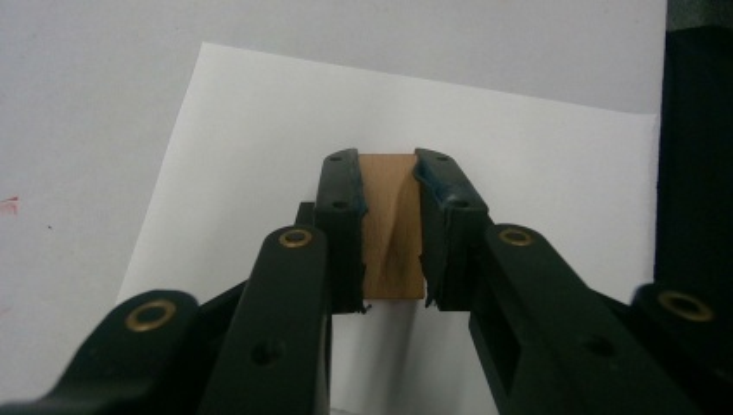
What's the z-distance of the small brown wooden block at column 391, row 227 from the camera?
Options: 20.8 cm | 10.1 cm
10.1 cm
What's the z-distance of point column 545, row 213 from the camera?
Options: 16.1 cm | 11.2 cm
11.2 cm
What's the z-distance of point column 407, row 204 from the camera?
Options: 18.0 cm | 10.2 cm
10.2 cm
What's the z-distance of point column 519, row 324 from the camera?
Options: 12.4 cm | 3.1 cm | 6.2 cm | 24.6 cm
6.2 cm
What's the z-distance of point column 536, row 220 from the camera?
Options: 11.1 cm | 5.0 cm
11.1 cm
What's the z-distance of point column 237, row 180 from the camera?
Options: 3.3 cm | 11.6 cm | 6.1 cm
11.6 cm
